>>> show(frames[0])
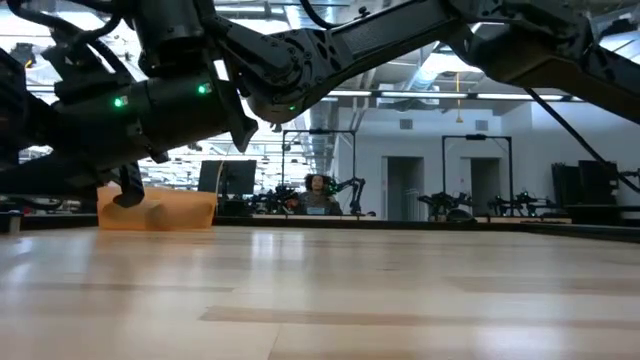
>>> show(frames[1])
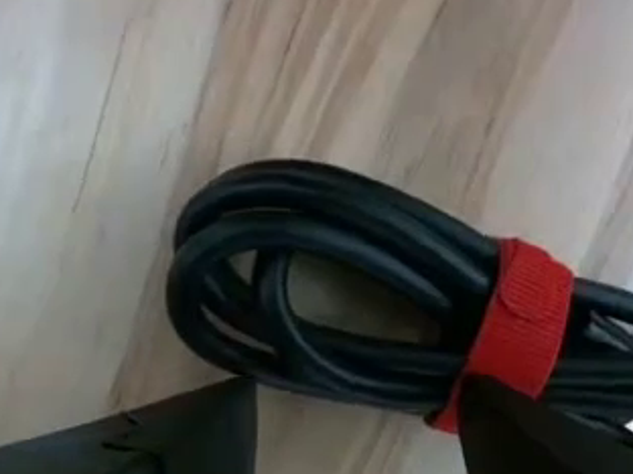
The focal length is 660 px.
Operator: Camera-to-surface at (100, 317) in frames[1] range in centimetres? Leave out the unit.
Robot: 10.9
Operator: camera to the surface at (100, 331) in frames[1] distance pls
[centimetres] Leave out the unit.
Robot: 10.9
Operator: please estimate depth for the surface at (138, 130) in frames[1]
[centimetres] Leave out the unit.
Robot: 11.0
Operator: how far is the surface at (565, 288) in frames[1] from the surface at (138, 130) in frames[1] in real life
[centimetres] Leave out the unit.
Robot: 7.4
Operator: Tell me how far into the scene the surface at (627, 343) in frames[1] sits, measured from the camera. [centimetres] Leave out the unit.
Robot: 11.9
